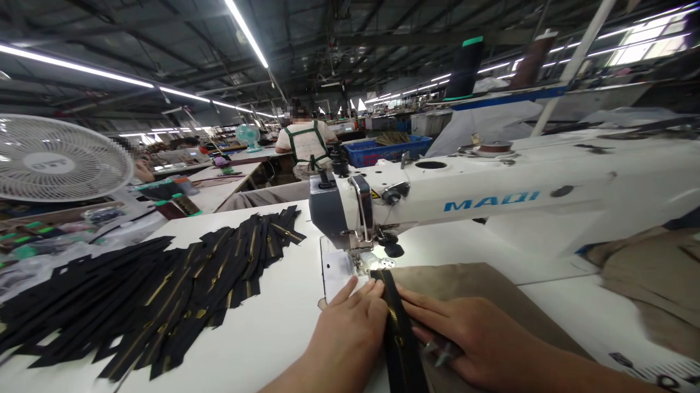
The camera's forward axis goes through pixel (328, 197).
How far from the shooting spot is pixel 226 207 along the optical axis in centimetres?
77.6

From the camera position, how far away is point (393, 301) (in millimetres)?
232

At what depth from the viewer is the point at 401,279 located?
0.260 m

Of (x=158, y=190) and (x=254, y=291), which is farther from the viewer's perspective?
(x=158, y=190)

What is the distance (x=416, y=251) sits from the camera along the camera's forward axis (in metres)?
0.315

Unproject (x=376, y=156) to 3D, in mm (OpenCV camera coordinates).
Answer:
(409, -456, 1445)

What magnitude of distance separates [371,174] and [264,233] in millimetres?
328

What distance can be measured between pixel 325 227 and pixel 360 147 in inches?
68.51

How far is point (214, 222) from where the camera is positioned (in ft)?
1.726

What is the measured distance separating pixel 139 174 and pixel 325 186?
238.4 cm

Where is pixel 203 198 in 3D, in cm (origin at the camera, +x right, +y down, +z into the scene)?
(-67.6, 1.6, 92.0)

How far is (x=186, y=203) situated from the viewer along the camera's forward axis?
27.86 inches

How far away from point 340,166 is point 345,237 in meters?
0.113

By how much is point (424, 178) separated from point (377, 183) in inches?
1.82

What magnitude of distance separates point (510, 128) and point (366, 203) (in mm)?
990

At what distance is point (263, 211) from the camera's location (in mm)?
535

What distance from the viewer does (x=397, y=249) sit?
18.8cm

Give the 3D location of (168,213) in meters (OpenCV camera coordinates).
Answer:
(-0.600, 0.083, 0.640)

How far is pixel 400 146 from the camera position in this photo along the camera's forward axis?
144.1 centimetres
